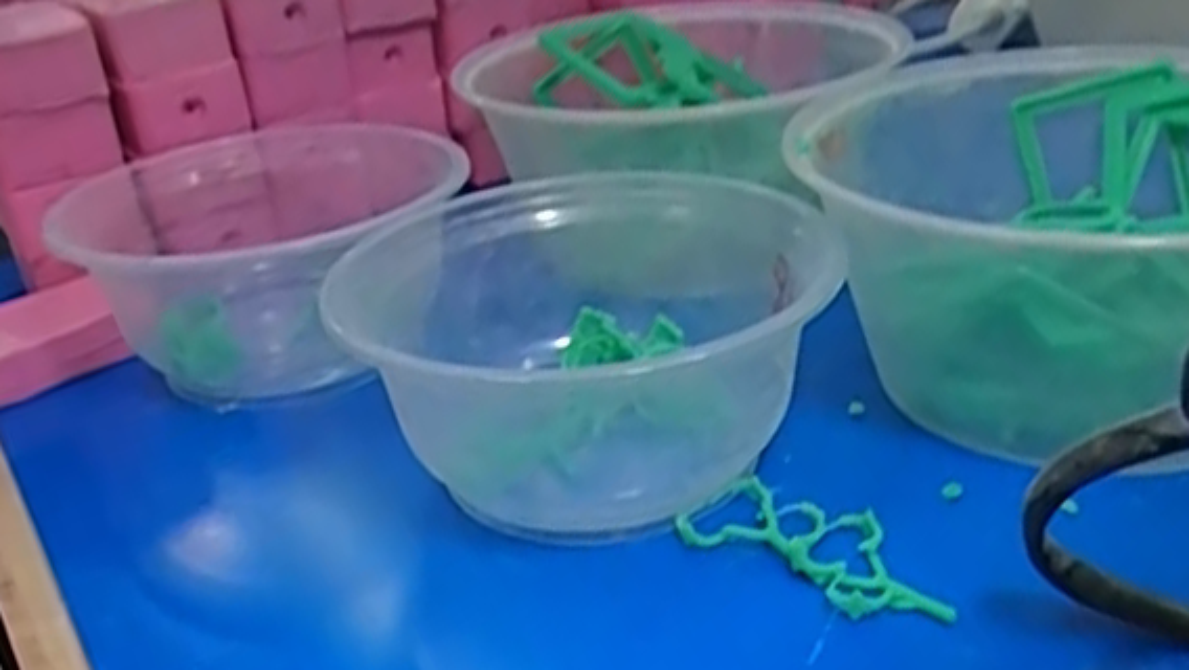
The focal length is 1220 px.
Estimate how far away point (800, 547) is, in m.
0.291
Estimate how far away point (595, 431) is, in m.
0.314
